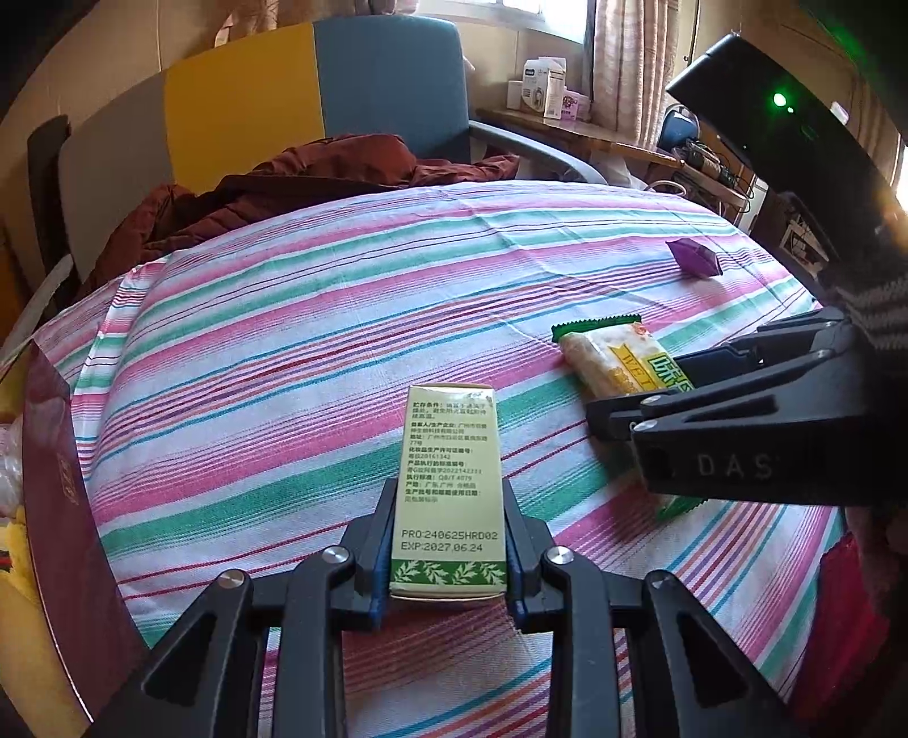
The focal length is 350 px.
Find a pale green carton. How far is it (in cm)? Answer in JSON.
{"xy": [451, 454], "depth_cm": 10.5}
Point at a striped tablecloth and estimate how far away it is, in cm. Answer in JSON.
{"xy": [295, 340], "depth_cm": 17.8}
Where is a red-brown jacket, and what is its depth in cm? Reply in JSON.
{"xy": [318, 175], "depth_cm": 36.6}
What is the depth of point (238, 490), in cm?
12.2
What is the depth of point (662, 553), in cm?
11.2
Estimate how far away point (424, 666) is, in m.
0.09
